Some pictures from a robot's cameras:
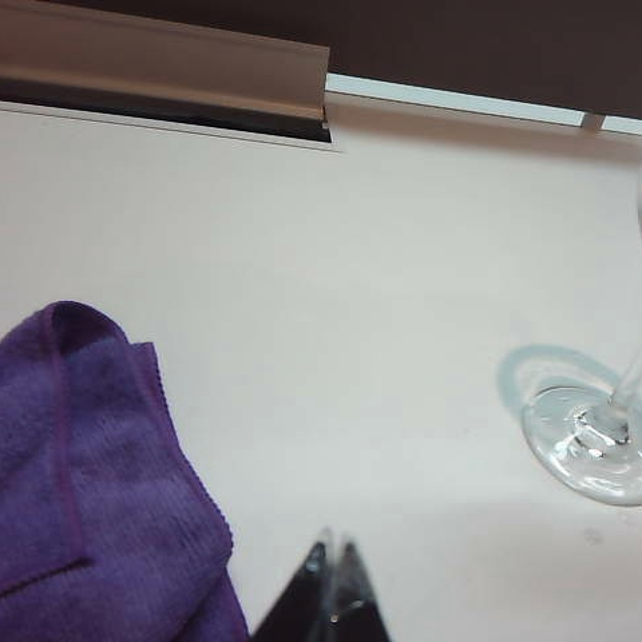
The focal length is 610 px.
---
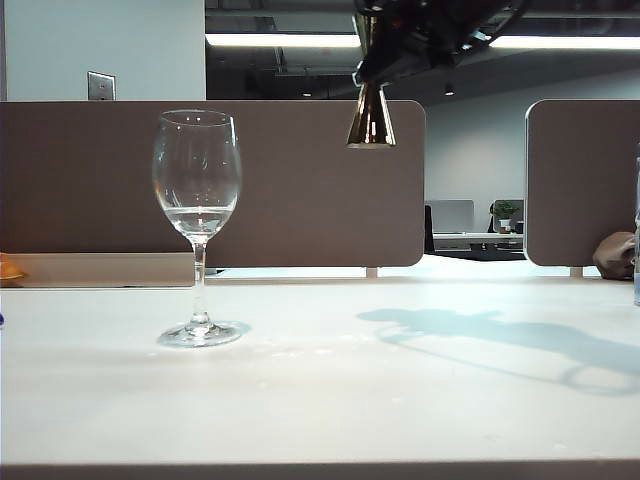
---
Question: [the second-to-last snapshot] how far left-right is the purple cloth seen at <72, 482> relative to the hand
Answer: The left/right displacement of the purple cloth seen at <72, 482> relative to the tool tip is 10.3 centimetres to the left.

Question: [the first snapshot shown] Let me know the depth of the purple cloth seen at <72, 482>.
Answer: Seen from the camera, the purple cloth seen at <72, 482> lies at a depth of 21.2 centimetres.

